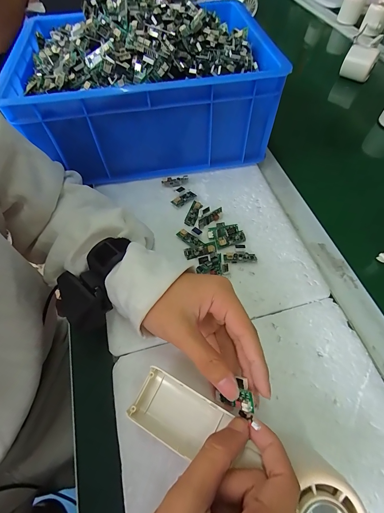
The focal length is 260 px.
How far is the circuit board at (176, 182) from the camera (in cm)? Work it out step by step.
Edges: (161, 183), (188, 180)
True span ~ 3.9 cm
Span in the image = sqrt((188 - 161)**2 + (183 - 180)**2) = 27 px
Distance from the camera = focal length * true span / span in the image = 260 * 3.9 / 27 = 37.6 cm
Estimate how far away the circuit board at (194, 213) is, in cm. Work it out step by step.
Edges: (198, 201), (187, 226)
True span ~ 3.6 cm
Span in the image = sqrt((198 - 187)**2 + (226 - 201)**2) = 27 px
Distance from the camera = focal length * true span / span in the image = 260 * 3.6 / 27 = 34.7 cm
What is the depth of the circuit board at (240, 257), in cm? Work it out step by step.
Edges: (223, 258), (256, 256)
True span ~ 3.9 cm
Span in the image = sqrt((256 - 223)**2 + (258 - 256)**2) = 33 px
Distance from the camera = focal length * true span / span in the image = 260 * 3.9 / 33 = 30.7 cm
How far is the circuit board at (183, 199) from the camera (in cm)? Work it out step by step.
Edges: (173, 205), (194, 193)
True span ~ 3.4 cm
Span in the image = sqrt((194 - 173)**2 + (205 - 193)**2) = 24 px
Distance from the camera = focal length * true span / span in the image = 260 * 3.4 / 24 = 36.8 cm
